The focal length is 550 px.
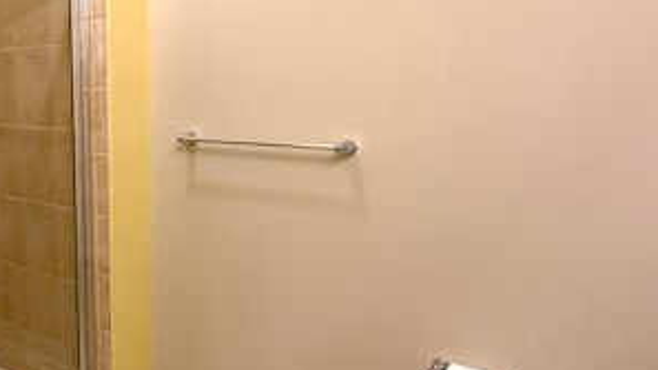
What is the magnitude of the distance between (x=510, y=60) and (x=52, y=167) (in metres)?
1.55

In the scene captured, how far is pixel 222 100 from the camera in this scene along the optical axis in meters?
1.76

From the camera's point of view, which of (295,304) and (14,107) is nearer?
(295,304)

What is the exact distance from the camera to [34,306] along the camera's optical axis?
2.09 metres

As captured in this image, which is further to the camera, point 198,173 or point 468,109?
point 198,173

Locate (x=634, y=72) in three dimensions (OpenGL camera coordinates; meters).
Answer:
(0.59, 0.22, -1.33)

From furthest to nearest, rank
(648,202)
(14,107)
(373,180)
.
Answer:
(14,107)
(373,180)
(648,202)

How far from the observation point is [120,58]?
1774 mm

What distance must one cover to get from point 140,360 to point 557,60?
163 centimetres

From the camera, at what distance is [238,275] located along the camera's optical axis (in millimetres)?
1799

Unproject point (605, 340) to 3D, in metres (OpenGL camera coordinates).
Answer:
(0.60, -0.36, -1.39)

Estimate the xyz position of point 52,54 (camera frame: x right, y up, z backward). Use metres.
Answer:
(-1.00, 0.48, -1.88)

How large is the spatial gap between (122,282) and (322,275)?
0.75 meters

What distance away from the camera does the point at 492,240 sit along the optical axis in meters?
1.47

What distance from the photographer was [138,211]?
190cm

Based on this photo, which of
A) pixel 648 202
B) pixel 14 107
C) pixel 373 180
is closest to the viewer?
pixel 648 202

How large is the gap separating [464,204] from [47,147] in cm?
149

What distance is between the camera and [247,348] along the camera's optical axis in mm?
1818

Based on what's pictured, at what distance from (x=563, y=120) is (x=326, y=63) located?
1.95 feet

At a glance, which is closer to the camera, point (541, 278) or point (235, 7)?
point (541, 278)

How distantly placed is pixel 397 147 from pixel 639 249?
0.57 meters

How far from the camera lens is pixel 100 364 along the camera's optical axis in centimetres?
187

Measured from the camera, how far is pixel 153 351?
6.62ft
